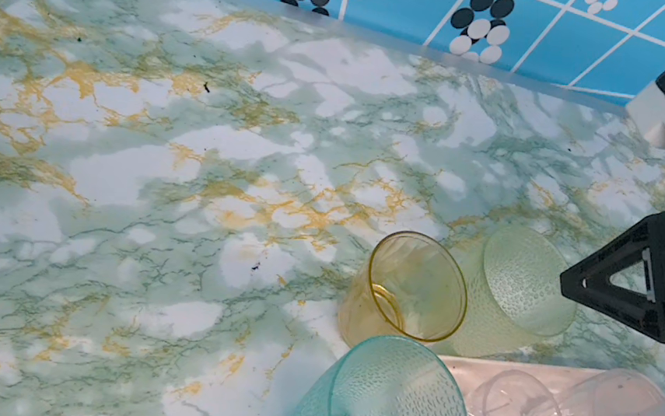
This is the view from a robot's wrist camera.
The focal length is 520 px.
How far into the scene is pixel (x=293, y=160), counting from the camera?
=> About 451 mm from the camera.
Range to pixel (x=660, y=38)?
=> Maybe 639 mm.
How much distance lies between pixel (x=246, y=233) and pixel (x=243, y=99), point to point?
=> About 121 mm.
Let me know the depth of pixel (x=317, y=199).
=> About 443 mm.
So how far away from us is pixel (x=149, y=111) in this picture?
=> I'd estimate 419 mm.
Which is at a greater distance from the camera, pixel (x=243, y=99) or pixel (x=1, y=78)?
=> pixel (x=243, y=99)
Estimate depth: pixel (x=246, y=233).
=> Roughly 403 mm.
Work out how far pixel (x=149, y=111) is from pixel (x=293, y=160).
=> I get 122 mm.
